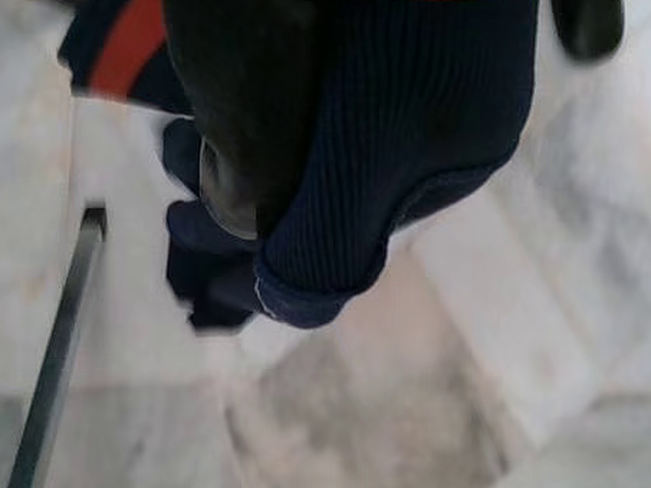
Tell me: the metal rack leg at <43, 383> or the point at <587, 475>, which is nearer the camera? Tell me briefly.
Going with the metal rack leg at <43, 383>.
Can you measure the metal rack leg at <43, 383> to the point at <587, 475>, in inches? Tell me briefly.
Just about 24.5 in.
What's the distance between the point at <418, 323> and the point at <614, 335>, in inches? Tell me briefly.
Close to 9.0 in.
